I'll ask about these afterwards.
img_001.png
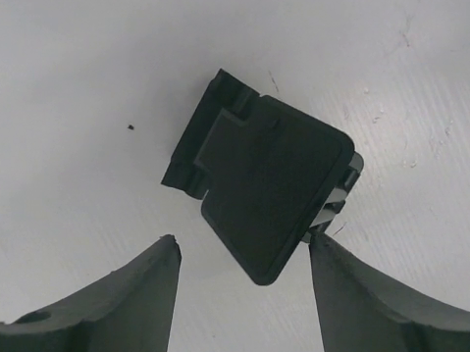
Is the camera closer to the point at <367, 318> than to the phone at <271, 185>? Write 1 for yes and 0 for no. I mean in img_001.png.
1

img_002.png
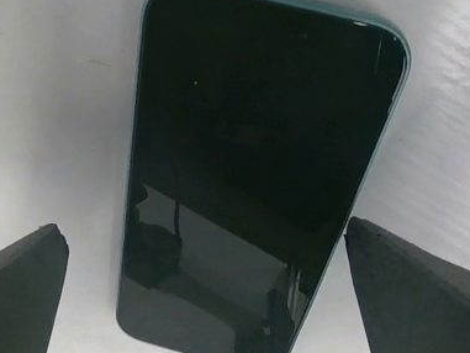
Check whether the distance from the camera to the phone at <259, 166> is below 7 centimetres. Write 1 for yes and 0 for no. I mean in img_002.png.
0

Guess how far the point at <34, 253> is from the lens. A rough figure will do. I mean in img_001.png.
Approximately 28 centimetres.

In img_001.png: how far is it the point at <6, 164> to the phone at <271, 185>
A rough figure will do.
Close to 21 centimetres.

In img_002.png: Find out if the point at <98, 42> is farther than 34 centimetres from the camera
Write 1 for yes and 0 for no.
0

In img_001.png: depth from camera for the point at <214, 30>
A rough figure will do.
25 centimetres or so.

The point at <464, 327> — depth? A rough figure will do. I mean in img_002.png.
About 8 centimetres from the camera.

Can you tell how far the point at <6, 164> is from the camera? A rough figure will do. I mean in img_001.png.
Its depth is about 27 centimetres.

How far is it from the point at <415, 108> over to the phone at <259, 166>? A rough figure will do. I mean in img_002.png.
The distance is about 5 centimetres.

